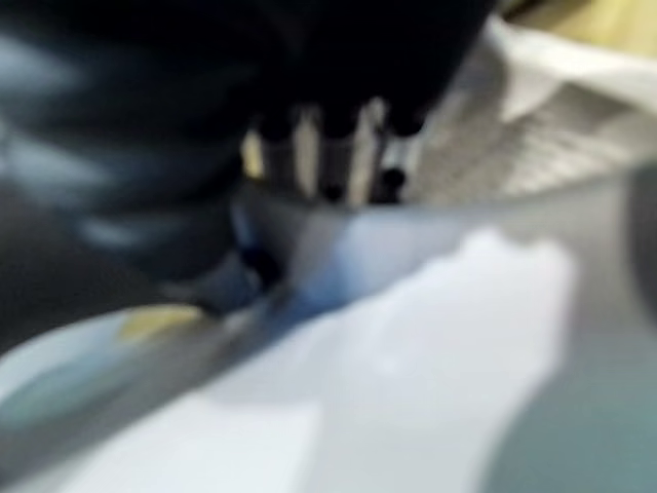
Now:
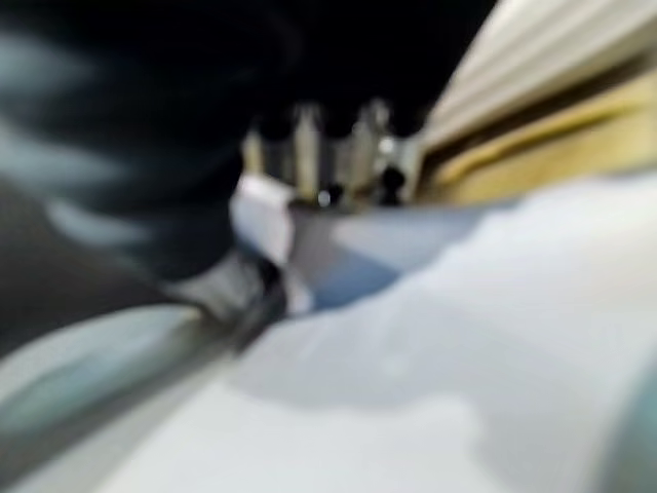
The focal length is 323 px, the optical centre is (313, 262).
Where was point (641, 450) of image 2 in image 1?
out of view
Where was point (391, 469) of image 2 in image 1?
out of view
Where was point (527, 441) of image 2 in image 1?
out of view
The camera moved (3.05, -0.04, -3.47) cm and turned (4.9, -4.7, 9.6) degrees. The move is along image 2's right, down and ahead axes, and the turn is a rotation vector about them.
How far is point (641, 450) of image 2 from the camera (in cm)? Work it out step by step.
Match in image 1: out of view, so can't triangulate
Estimated depth ≈ 6.1 cm
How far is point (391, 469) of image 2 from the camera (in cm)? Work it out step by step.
Match in image 1: out of view, so can't triangulate
Estimated depth ≈ 7.1 cm
